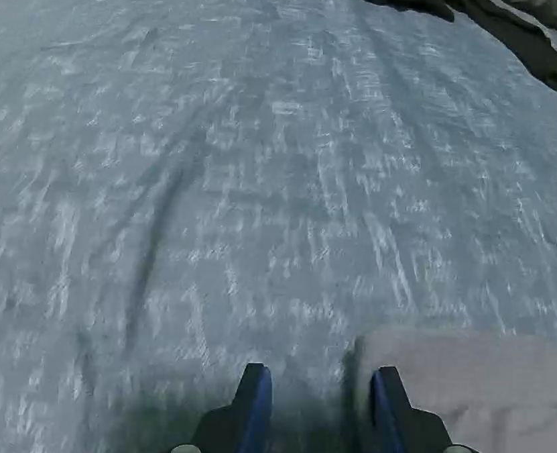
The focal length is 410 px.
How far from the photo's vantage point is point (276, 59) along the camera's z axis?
255 millimetres

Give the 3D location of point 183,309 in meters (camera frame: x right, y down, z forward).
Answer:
(-0.033, 0.028, 0.139)

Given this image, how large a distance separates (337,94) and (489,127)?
0.432 feet

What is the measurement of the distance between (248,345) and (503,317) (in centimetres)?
12.2

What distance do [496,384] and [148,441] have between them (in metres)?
0.14

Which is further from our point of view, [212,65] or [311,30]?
[311,30]

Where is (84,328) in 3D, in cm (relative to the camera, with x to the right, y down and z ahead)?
(-6.6, 3.3, 12.6)

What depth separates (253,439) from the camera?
0.09m

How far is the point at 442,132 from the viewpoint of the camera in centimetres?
25.7

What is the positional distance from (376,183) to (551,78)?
1.244ft

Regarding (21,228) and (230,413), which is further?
(21,228)

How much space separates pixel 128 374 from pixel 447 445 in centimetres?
9.7

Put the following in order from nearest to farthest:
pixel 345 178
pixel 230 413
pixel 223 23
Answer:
pixel 230 413, pixel 345 178, pixel 223 23

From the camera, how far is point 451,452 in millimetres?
69

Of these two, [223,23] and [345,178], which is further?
[223,23]

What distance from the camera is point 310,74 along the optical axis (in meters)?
0.25

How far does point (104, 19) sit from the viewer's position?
24.3 cm

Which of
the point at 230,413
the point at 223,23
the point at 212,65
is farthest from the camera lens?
the point at 223,23

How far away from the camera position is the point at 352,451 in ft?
0.40

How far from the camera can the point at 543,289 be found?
7.54 inches

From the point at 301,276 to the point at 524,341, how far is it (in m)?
0.11

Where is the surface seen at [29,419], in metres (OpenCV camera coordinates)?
(-0.080, 0.057, 0.102)

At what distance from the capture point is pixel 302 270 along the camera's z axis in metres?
0.16
